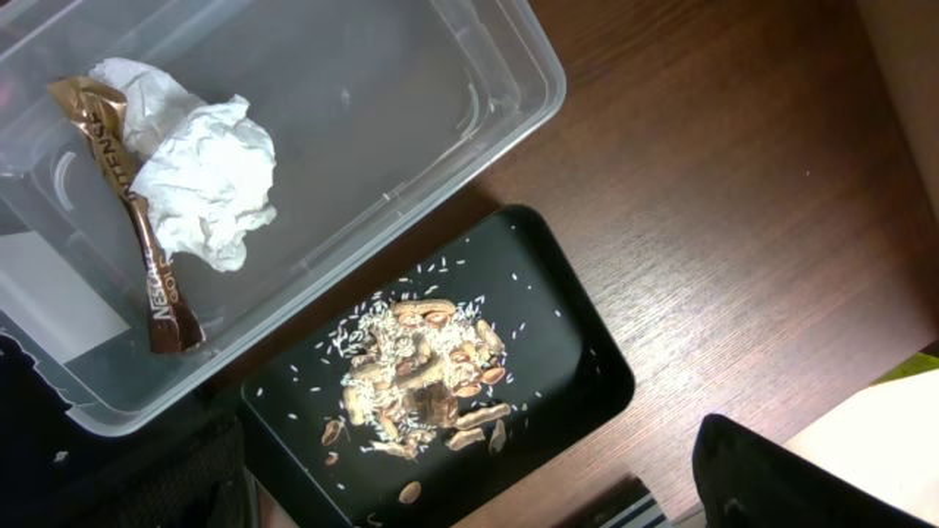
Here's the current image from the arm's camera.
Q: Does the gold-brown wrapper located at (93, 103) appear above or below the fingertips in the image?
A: above
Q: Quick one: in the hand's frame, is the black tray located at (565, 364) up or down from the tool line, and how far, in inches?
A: down: 6.8 inches
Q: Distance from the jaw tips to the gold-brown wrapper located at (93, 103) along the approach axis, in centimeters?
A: around 20.9 centimeters
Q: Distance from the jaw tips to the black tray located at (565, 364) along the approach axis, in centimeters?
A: around 25.5 centimeters
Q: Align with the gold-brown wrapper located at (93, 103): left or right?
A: left
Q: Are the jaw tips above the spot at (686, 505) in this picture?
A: yes
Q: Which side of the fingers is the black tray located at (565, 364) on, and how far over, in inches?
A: right: 3.2 inches
